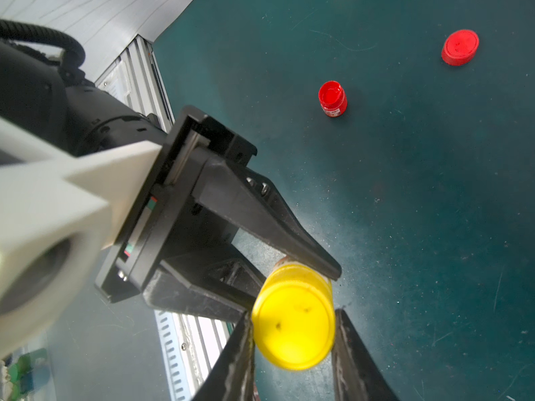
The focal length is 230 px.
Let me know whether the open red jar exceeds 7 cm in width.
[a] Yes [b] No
b
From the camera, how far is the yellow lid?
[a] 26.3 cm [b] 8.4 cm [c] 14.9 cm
b
